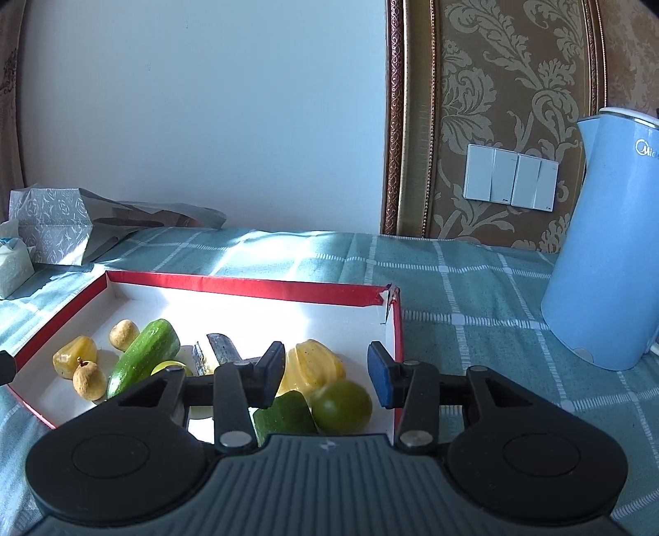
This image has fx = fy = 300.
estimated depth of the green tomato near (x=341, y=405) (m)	0.151
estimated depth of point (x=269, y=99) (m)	0.505
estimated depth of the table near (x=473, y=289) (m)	0.313
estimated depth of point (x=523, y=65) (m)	0.327
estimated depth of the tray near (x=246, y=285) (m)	0.274
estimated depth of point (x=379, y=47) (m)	0.425
